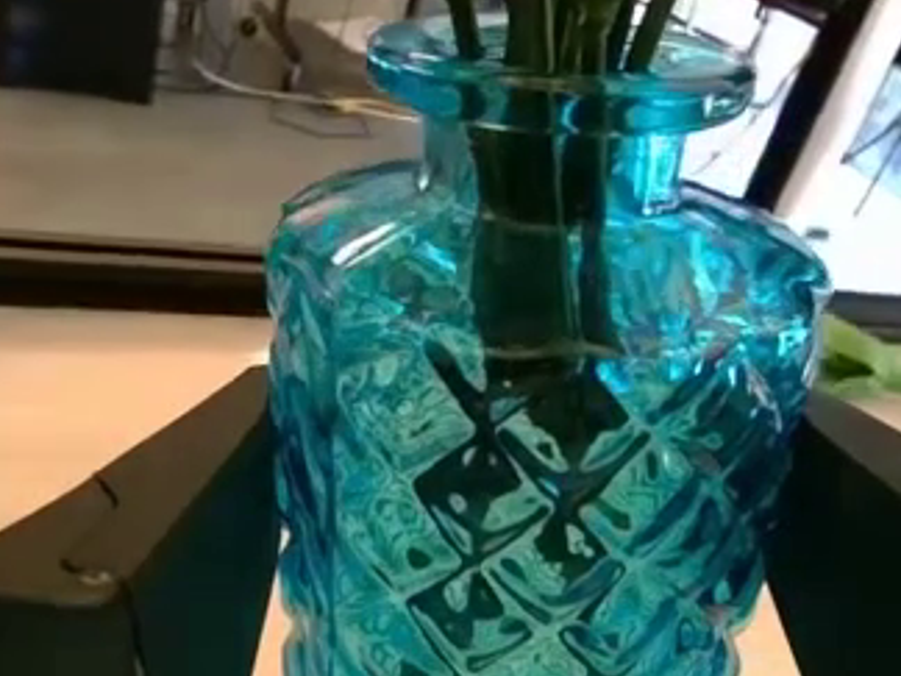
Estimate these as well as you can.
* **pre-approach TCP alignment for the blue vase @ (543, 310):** right 1 mm / up 25 mm
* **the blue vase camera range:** 79 mm
